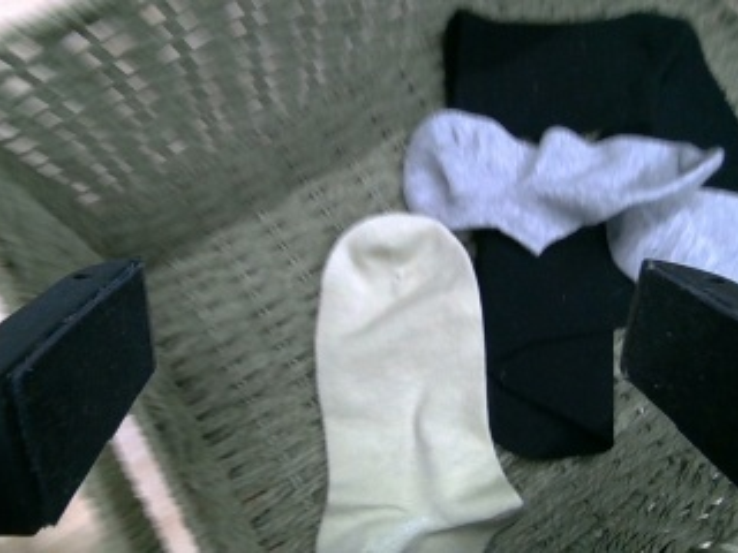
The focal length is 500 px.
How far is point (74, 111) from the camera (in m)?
0.187
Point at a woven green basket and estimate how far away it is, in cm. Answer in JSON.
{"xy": [171, 132], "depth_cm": 22.9}
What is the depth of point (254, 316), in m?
0.247
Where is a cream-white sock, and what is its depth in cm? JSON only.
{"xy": [423, 496], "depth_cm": 21.8}
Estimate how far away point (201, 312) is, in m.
0.247
